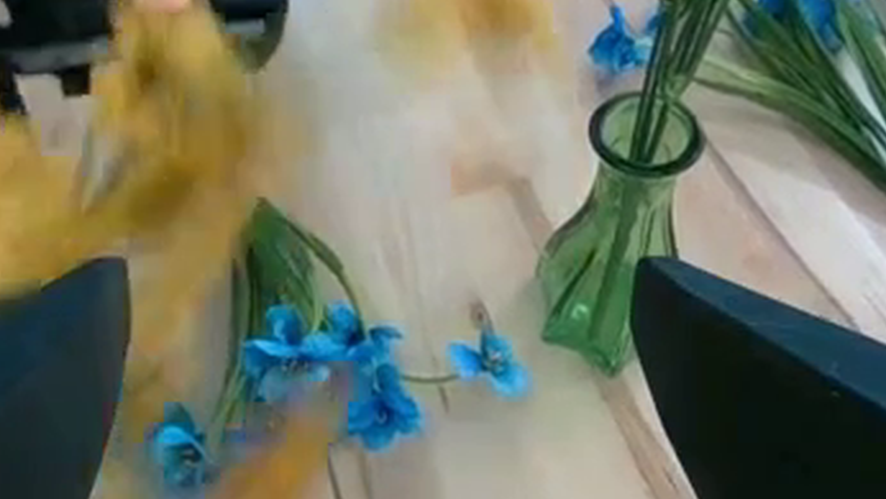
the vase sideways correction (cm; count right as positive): +10
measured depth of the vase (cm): 30
